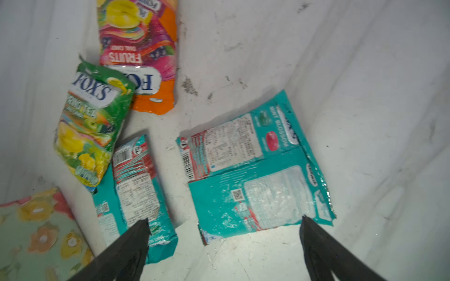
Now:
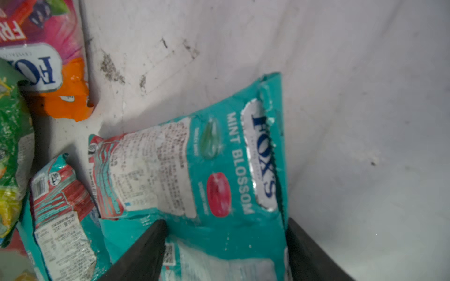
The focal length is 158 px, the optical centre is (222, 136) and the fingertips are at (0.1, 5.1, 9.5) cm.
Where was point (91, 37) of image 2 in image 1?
[179, 67]
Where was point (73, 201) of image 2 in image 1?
[147, 166]
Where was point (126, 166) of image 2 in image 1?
[216, 142]
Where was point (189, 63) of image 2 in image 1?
[240, 90]
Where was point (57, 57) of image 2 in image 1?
[158, 76]
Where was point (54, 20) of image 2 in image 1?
[166, 57]
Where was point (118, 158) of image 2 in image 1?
[211, 140]
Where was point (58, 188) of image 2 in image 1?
[139, 156]
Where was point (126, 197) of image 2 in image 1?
[213, 161]
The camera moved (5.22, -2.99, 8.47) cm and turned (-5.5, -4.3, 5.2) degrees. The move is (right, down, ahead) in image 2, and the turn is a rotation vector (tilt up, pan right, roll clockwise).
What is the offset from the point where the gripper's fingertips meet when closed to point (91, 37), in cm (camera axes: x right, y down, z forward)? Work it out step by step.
Match in image 1: (179, 67)
Lens distortion: small
Corrected for the turn = (179, 67) rotated by (5.5, 4.3, -5.2) degrees = (183, 54)
Parallax in x = 183 - 91 = 92 px
Pixels from centre = 183 - 222 = -39 px
Depth = (focal length * move right - pixels from centre * move ahead) / parallax = (158 * 5.22 - (-39) * 8.47) / 92 = (824.76 - (-330.33)) / 92 = 1155.09 / 92 = 12.6 cm
Right of the camera: about -10.5 cm
Down from the camera: about -7.5 cm
Offset = (right, down, depth) - fingertips = (-10.5, -7.5, 12.6) - (0.1, 5.1, 9.5) = (-10.6, -12.6, 3.1) cm
Between the fingers? no
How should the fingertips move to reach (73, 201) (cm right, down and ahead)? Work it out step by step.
Match in image 1: (147, 166)
Lens distortion: small
Corrected for the turn = (147, 166) rotated by (5.5, 4.3, -5.2) degrees = (164, 156)
Parallax in x = 164 - 73 = 91 px
Pixels from centre = 164 - 222 = -58 px
Depth = (focal length * move right - pixels from centre * move ahead) / parallax = (158 * 5.22 - (-58) * 8.47) / 91 = (824.76 - (-491.26)) / 91 = 1316.02 / 91 = 14.5 cm
Right of the camera: about -13.7 cm
Down from the camera: about 5.6 cm
Offset = (right, down, depth) - fingertips = (-13.7, 5.6, 14.5) - (0.1, 5.1, 9.5) = (-13.8, 0.5, 5.0) cm
Between the fingers? no
